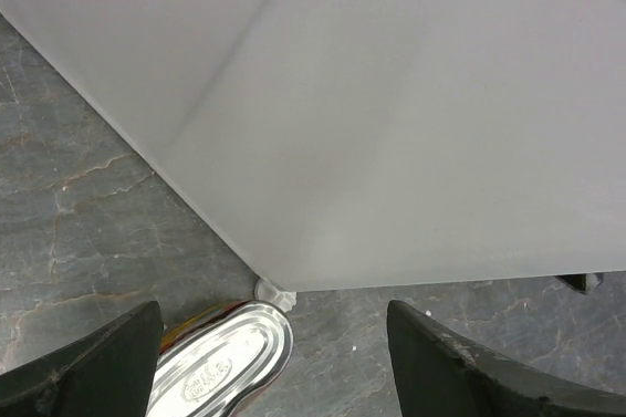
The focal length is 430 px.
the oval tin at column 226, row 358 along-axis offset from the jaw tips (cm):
5.5
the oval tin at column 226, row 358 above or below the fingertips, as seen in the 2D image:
below
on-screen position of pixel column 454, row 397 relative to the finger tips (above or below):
below
